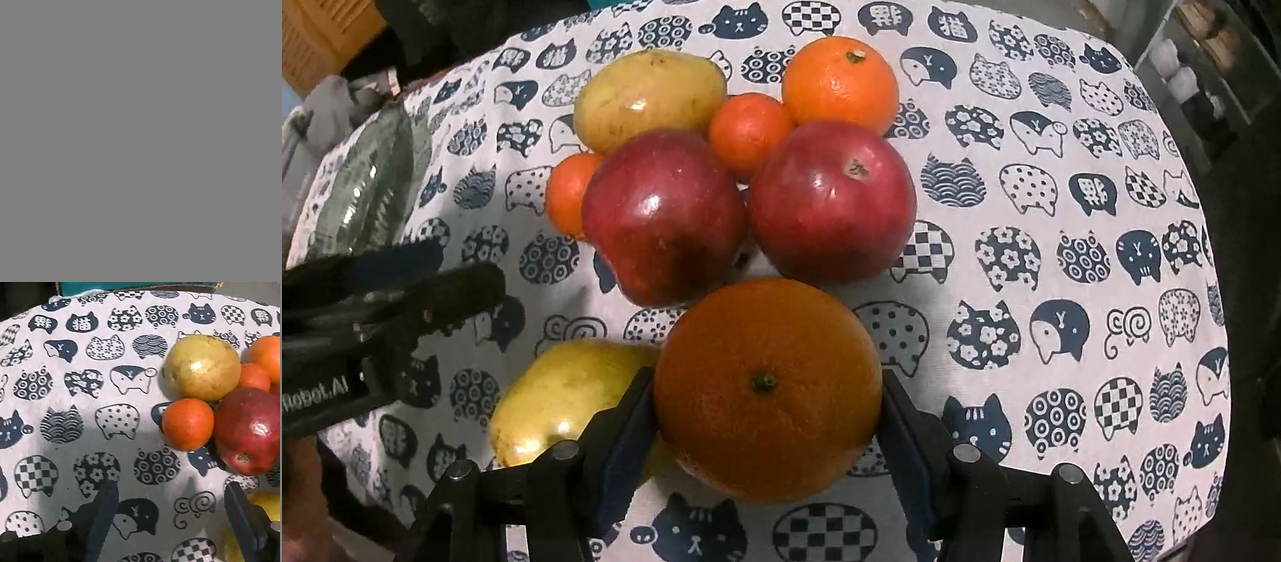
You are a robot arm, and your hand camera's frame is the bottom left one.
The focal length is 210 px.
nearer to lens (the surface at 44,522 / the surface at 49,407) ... The surface at 44,522
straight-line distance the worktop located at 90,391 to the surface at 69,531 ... 148 mm
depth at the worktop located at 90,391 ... 198 mm
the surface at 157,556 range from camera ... 145 mm
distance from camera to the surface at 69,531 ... 69 mm
